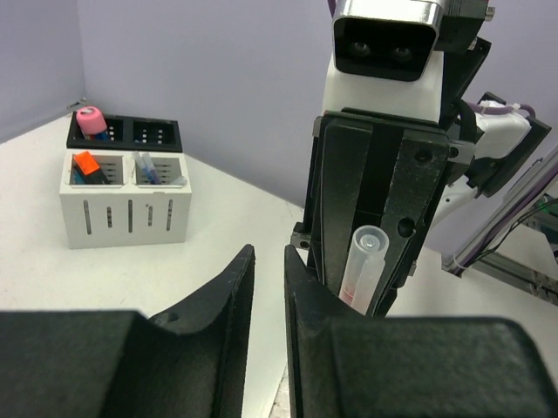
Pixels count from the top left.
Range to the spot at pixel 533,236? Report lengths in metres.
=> 1.014 meters
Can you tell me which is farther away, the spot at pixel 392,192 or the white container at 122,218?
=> the white container at 122,218
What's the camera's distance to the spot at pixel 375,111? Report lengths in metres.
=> 0.172 meters
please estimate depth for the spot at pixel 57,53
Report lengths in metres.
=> 0.777 meters
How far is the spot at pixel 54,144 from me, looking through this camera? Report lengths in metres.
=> 0.734 meters
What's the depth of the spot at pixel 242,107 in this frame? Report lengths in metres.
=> 0.770 meters
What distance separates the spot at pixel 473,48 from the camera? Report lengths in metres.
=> 0.205 meters
